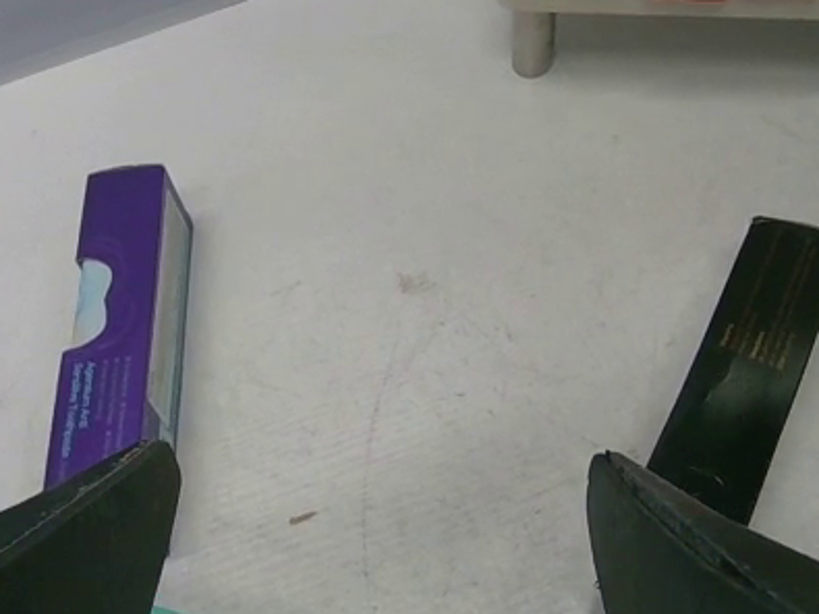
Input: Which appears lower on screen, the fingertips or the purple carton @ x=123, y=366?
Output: the fingertips
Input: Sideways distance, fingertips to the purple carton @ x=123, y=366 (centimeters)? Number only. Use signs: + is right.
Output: -11.7
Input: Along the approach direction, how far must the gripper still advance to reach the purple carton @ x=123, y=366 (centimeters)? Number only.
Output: 13.9
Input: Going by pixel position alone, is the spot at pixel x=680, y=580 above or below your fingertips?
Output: below
